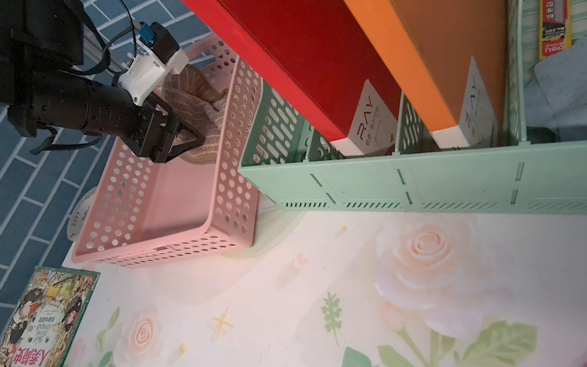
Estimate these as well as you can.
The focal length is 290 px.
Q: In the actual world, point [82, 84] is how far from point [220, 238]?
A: 223 mm
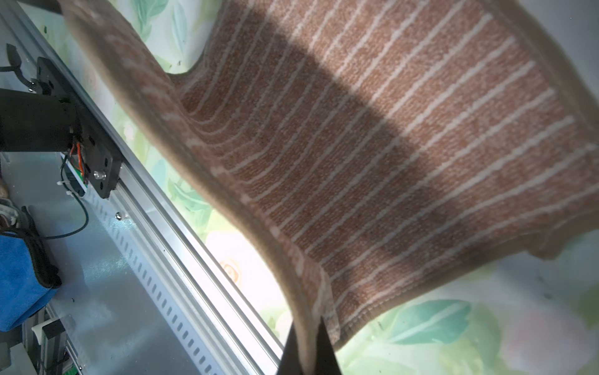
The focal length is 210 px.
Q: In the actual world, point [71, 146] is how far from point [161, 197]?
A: 156 mm
